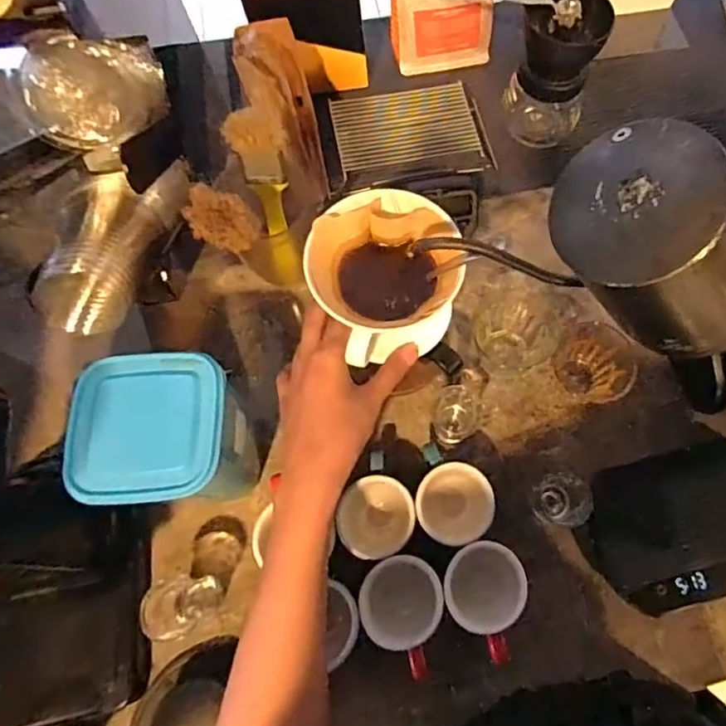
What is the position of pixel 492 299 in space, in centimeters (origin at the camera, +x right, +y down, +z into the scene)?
(13.7, -6.9, 57.4)

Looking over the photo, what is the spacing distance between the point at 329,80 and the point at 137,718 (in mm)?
629

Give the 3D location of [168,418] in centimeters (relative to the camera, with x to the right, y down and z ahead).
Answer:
(-12.8, 3.4, 41.6)

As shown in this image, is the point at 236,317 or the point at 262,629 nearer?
the point at 262,629

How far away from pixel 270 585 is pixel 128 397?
6.22 inches

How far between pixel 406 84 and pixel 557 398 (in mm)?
442

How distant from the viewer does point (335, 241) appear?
0.417m

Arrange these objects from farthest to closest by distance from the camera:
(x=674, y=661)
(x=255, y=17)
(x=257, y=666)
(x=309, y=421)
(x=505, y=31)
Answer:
(x=505, y=31) → (x=255, y=17) → (x=674, y=661) → (x=309, y=421) → (x=257, y=666)

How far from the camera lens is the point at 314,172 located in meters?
0.603

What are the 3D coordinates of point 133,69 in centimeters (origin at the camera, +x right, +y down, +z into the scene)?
(-18.7, -24.7, 48.1)

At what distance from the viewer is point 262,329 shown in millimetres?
589

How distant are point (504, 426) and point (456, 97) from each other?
0.363 m

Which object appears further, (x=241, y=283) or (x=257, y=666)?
(x=241, y=283)

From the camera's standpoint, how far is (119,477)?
16.04 inches

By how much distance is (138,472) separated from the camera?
40.7 cm

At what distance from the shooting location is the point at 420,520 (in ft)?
1.550

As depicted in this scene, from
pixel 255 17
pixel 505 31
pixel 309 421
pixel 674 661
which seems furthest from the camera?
pixel 505 31

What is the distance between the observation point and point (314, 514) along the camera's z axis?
39.9cm

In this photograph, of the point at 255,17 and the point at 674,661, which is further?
the point at 255,17

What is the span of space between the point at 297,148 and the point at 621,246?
418mm

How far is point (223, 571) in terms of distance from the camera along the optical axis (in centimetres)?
53.2

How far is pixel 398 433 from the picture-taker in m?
0.551

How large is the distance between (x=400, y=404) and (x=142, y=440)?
0.755 feet
